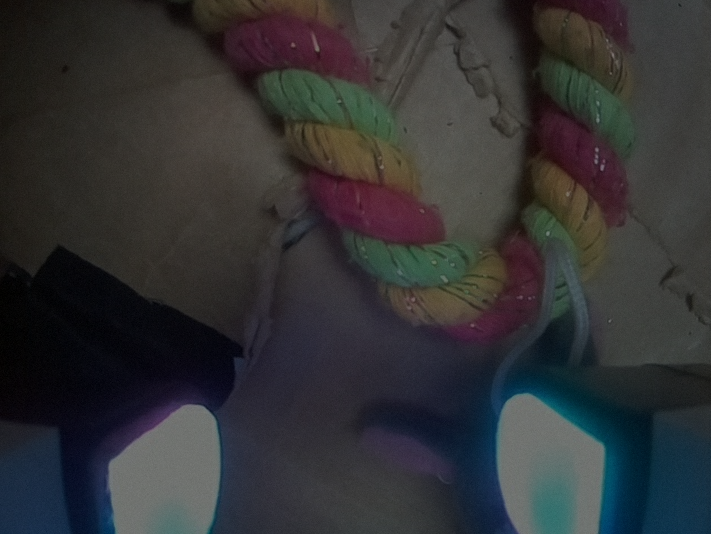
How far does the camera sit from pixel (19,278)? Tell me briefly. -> I'd say 3.0 in.
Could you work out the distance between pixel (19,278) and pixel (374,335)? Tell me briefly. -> About 3.3 in.
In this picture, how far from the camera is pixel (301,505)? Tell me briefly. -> It's about 3.5 in away.
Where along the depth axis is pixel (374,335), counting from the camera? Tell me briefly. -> Close to 3.4 in.
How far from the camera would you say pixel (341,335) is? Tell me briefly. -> 3.4 in or so.
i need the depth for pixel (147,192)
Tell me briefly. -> Approximately 3.1 in.
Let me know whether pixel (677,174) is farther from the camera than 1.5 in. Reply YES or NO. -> YES
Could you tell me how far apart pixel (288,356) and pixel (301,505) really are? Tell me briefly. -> 1.6 in or so.
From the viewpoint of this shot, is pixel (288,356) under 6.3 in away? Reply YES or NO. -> YES
